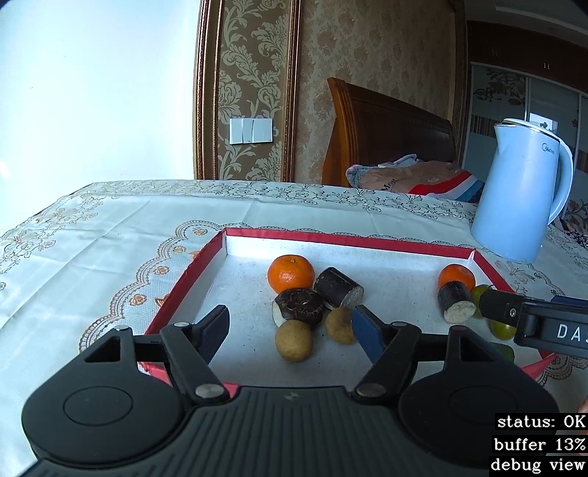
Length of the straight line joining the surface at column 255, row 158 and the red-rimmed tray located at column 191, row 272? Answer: ~31.7 in.
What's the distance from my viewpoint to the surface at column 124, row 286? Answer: ~9.7 in.
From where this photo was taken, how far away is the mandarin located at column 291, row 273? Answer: ~9.4 in.
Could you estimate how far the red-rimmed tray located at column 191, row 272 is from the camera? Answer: ~9.1 in.
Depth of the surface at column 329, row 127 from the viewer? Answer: ~47.7 in.
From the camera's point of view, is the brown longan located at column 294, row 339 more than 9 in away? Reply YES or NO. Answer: NO.
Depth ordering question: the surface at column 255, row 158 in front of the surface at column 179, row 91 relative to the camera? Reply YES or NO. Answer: NO.
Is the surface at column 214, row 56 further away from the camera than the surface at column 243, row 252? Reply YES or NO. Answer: YES.
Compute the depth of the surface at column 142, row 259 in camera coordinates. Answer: ~11.6 in.
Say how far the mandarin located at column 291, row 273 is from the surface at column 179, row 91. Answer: ~29.8 in.
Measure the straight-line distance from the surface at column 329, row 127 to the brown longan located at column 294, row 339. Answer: ~47.8 in.
